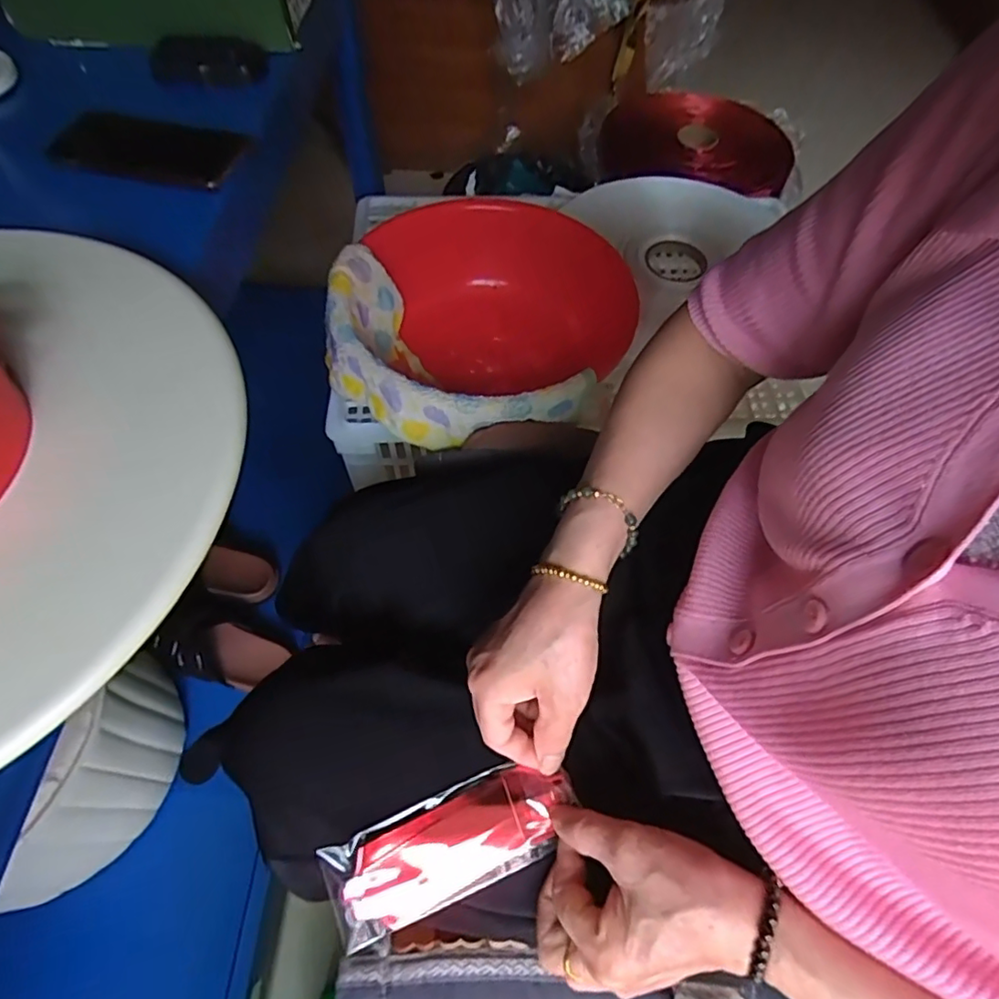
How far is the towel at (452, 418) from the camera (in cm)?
63.3
